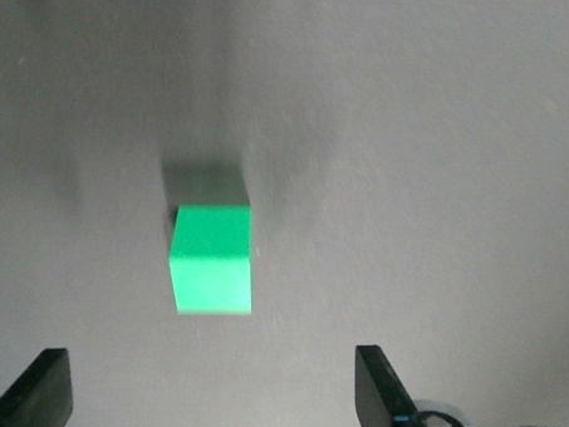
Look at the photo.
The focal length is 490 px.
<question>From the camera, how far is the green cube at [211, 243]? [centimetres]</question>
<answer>Around 21.2 centimetres</answer>
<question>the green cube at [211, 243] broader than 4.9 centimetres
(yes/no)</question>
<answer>No</answer>
